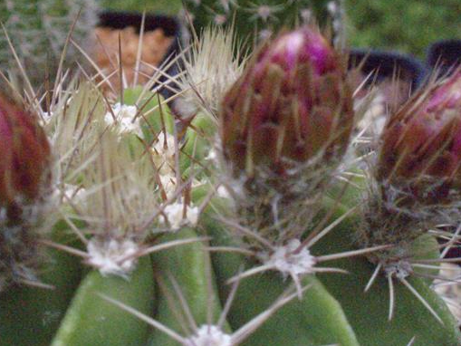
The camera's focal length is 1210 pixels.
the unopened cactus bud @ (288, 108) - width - 2.1 cm
